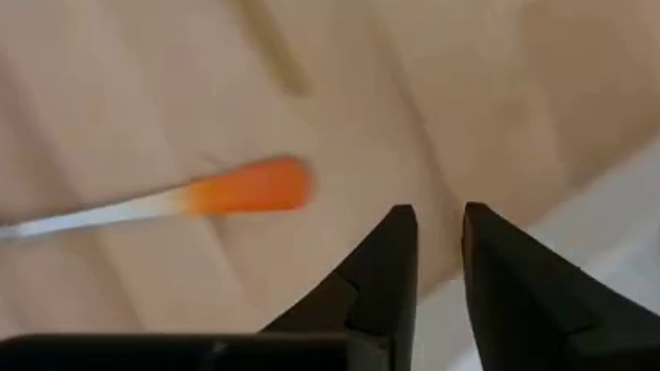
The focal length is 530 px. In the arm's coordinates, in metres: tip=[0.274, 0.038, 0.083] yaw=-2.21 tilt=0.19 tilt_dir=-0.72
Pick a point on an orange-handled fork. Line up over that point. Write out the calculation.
Orange-handled fork: pixel (265, 186)
Spot straight below the gripper: (419, 135)
Offset right in the picture ≈ -0.059 m
Offset up in the picture ≈ -0.019 m
Picture right, in the arm's axes = (cos(yaw), sin(yaw)) = (cos(-2.21), sin(-2.21)) = (-0.597, -0.803)
Picture up, in the arm's axes = (-sin(yaw), cos(yaw)) = (0.803, -0.597)
Move = offset right × picture right + offset up × picture up = -0.059 × (-0.597, -0.803) + (-0.019) × (0.803, -0.597) = (0.020, 0.059) m
Goal = tip + move = (0.274, 0.038) + (0.020, 0.059) = (0.294, 0.097) m
Distance to move = √(0.020² + 0.059²) = 0.062 m
Lined up before moving (within 0.02 m)? 0.062 ≥ 0.02, so no
